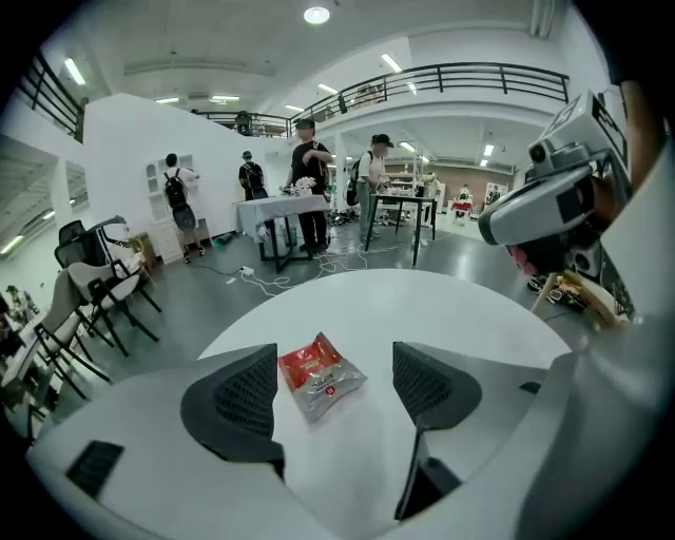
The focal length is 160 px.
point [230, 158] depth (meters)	2.9
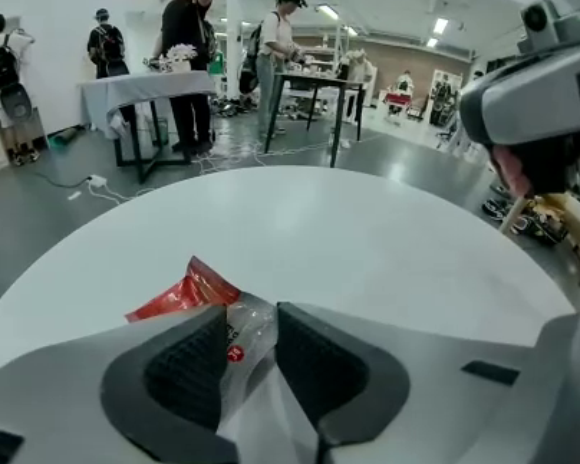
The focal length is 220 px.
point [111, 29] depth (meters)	1.5
